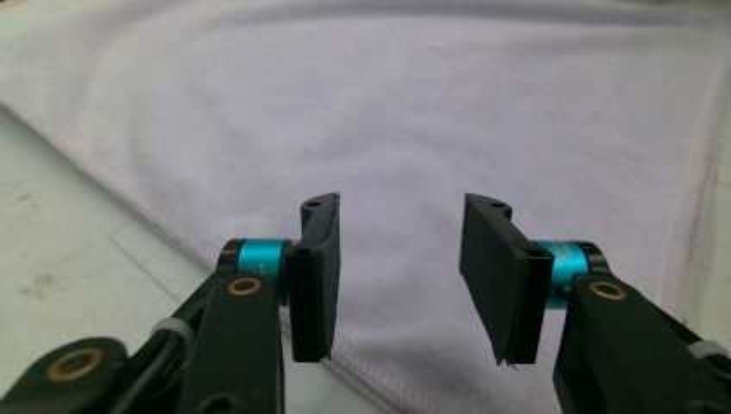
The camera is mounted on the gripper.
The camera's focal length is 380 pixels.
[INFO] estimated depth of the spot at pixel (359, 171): 18.9 centimeters
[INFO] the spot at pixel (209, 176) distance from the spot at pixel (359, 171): 7.5 centimeters
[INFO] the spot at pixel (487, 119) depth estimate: 21.4 centimeters
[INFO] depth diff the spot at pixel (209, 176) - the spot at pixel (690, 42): -8.5 centimeters
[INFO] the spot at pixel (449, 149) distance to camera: 19.9 centimeters
